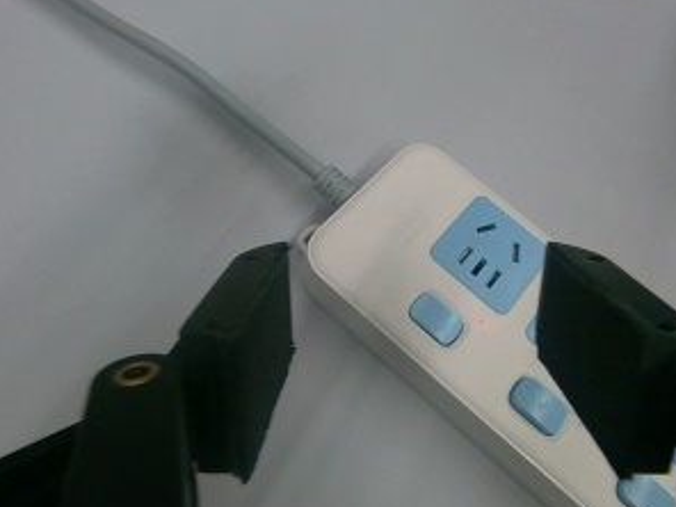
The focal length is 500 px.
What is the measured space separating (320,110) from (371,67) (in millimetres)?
37

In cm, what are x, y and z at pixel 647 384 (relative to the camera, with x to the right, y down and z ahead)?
(4.4, 1.9, 6.8)

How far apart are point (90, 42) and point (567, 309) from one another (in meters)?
0.23

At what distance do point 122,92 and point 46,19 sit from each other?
5.3cm

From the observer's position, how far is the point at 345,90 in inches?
9.06

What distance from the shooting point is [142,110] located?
0.21 meters

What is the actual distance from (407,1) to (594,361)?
232 mm

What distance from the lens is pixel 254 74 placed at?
0.23 meters

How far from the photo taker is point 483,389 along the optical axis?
0.15 metres

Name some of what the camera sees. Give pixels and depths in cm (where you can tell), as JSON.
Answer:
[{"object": "cable", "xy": [188, 69]}, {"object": "strip", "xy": [391, 256], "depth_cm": 16.9}]

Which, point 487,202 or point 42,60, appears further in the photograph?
point 42,60

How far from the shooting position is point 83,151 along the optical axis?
0.20m

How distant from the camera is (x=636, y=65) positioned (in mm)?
256

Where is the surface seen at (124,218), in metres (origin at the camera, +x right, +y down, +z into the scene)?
(-0.082, -0.014, 0.196)

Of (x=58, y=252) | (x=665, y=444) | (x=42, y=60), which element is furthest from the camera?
(x=42, y=60)

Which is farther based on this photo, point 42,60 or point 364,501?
point 42,60

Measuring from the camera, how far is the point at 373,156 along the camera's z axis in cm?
21.8

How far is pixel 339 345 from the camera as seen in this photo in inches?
7.26
